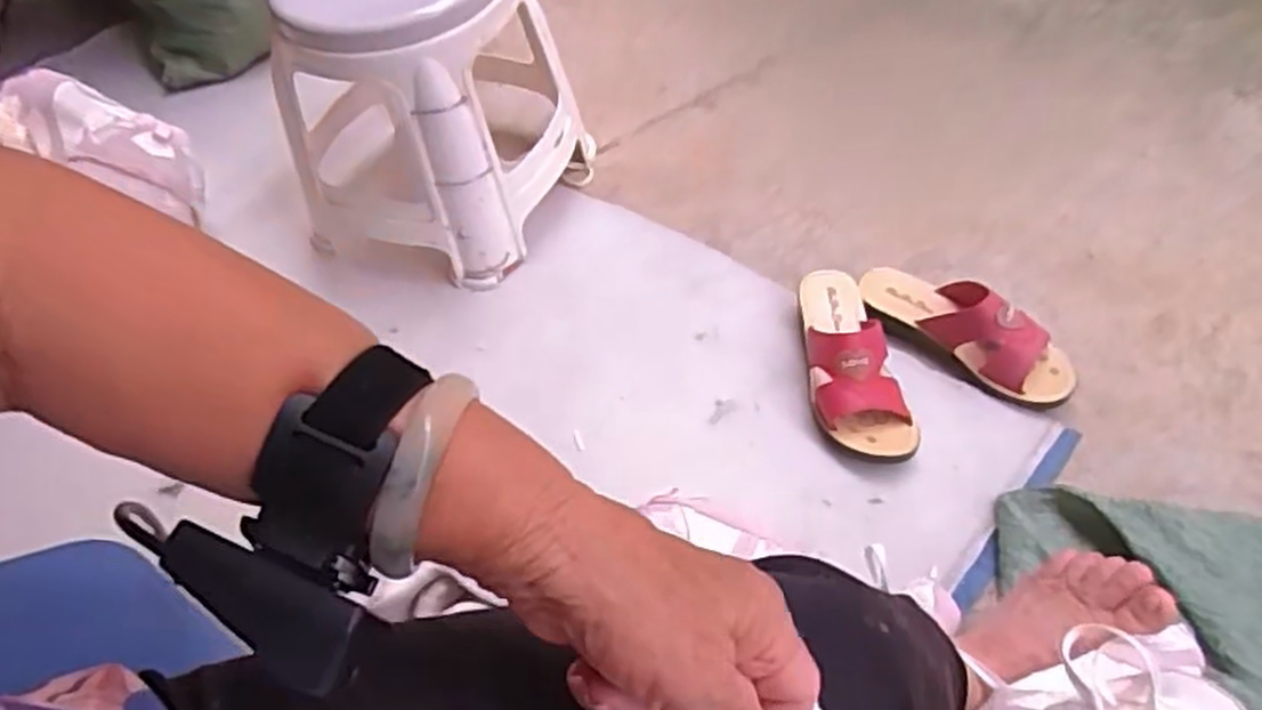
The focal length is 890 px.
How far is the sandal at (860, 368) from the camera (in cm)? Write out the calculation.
Opposite edges: (815, 271), (882, 459)
Physical span ~ 19.7 cm
Span in pixels = sqrt((882 - 815)**2 + (459 - 271)**2) = 200 px
Depth = focal length * physical span / span in pixels = 890 * 19.7 / 200 = 87.7 cm
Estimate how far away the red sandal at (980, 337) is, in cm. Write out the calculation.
Opposite edges: (873, 268), (1067, 399)
Physical span ~ 23.6 cm
Span in pixels = sqrt((1067 - 873)**2 + (399 - 268)**2) = 234 px
Depth = focal length * physical span / span in pixels = 890 * 23.6 / 234 = 89.8 cm
